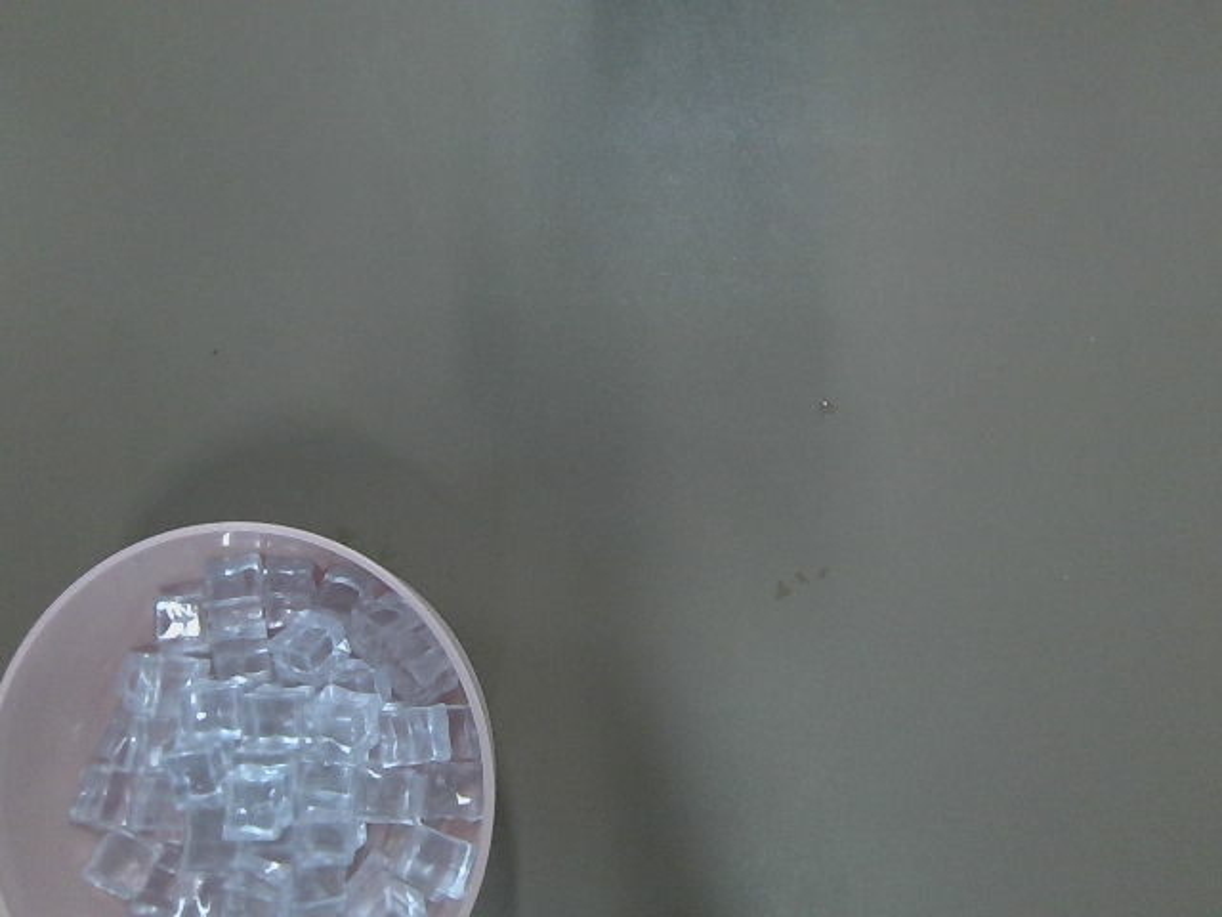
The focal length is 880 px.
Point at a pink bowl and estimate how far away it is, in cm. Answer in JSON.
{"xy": [58, 688], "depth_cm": 35.6}
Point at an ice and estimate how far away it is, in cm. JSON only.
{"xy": [125, 858], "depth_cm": 35.9}
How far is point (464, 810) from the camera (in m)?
0.351
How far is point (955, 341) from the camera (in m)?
0.414
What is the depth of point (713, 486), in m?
0.417
